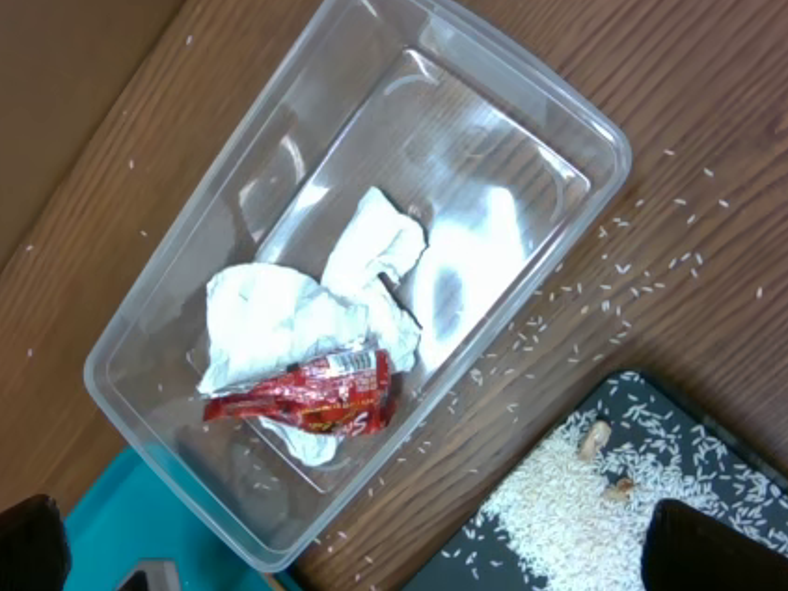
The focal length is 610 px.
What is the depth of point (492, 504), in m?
0.407
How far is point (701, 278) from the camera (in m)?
0.363
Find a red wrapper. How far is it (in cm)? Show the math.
Location: (326, 396)
Opposite edges: (233, 392), (388, 392)
Span in pixels = 388 - 233 = 155 px
Physical span: about 10.8 cm
Depth = focal length * physical span / span in pixels = 610 * 10.8 / 155 = 42.5 cm
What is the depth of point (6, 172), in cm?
47.0
